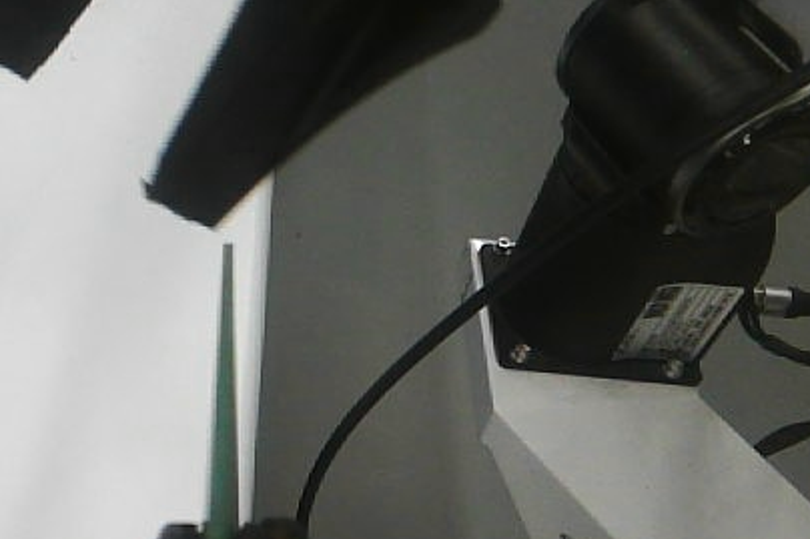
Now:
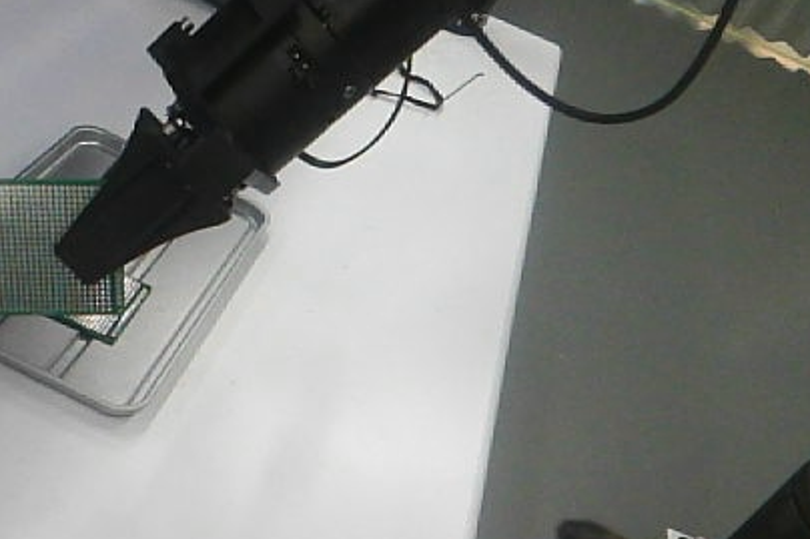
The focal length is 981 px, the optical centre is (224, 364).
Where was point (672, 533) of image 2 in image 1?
[474, 243]
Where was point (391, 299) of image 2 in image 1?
[134, 82]
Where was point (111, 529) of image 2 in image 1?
out of view
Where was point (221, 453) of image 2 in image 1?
out of view
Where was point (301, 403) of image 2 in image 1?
[40, 232]
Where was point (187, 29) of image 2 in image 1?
out of view
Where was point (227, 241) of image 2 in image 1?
out of view
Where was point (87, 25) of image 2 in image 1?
out of view
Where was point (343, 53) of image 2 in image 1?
out of view
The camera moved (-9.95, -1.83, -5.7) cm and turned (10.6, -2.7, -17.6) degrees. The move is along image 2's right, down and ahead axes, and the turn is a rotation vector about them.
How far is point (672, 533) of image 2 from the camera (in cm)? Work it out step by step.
Same point in image 1: (474, 243)
Lens distortion: small
Corrected for the turn = (474, 243) rotated by (-10.6, 2.7, 17.6) degrees = (521, 512)
Shift in x = 521 − 672 = -151 px
Pixels from centre = 521 − 224 = 297 px
Depth = (focal length × move right − pixels from centre × move ahead) ÷ shift = (981 × (-9.95) − 297 × (-5.7)) ÷ (-151) = (-9760.95 − (-1692.9)) ÷ (-151) = -8068.05 ÷ (-151) = 53.4 cm
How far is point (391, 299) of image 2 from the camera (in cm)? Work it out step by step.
Same point in image 1: (134, 82)
Lens distortion: small
Corrected for the turn = (134, 82) rotated by (-10.6, 2.7, 17.6) degrees = (241, 262)
Shift in x = 241 − 391 = -150 px
Pixels from centre = 241 − 224 = 17 px
Depth = (focal length × move right − pixels from centre × move ahead) ÷ shift = (981 × (-9.95) − 17 × (-5.7)) ÷ (-150) = (-9760.95 − (-96.9)) ÷ (-150) = -9664.05 ÷ (-150) = 64.4 cm
